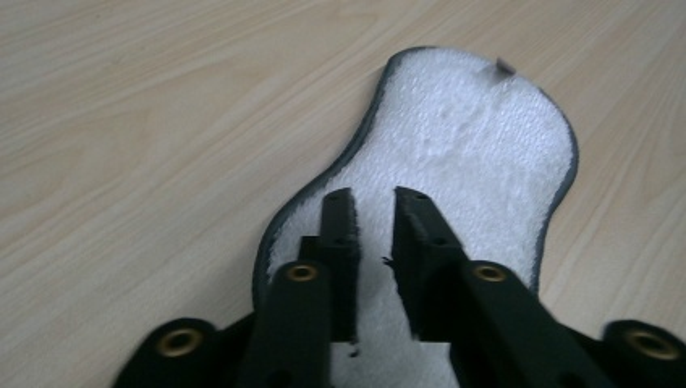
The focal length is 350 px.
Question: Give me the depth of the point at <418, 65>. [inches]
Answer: About 7.0 inches.

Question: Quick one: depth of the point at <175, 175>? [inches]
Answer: It's 5.6 inches away.

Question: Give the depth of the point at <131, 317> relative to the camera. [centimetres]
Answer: The depth is 11.8 centimetres.

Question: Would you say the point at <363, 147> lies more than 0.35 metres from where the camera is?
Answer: no

